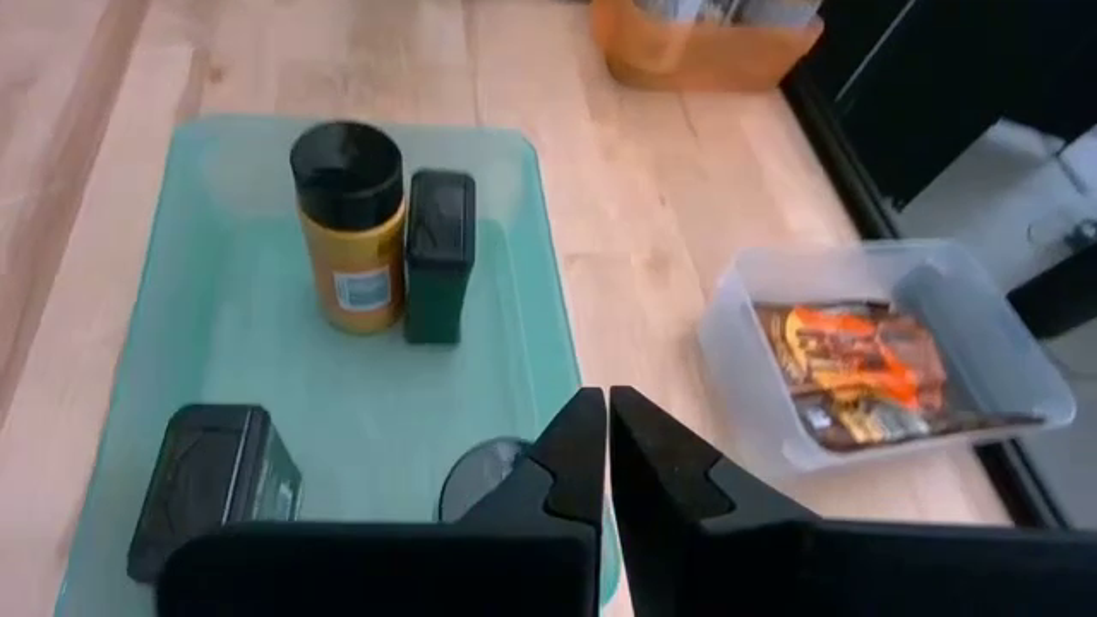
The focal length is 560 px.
I need the width of the black lid located at <345, 155>. 4.2 centimetres
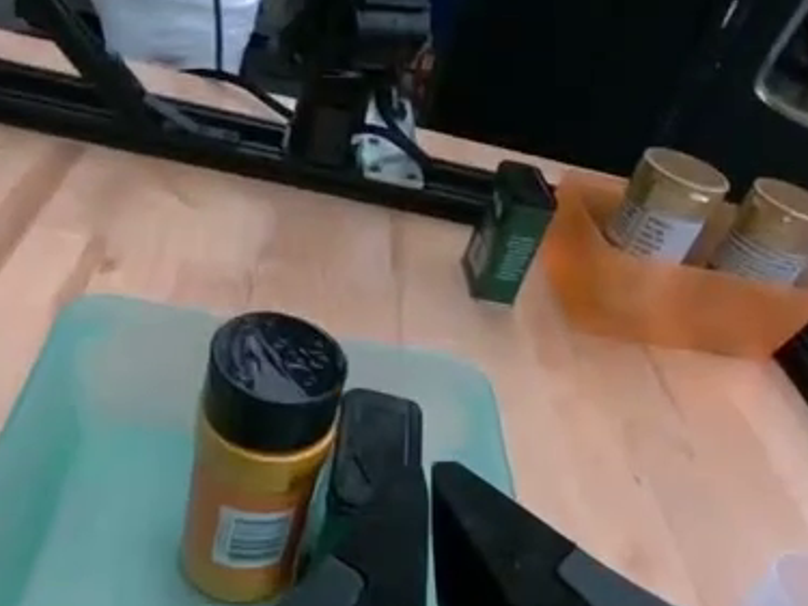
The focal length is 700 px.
I need the width of the dark lid located at <279, 367>. 4.1 centimetres
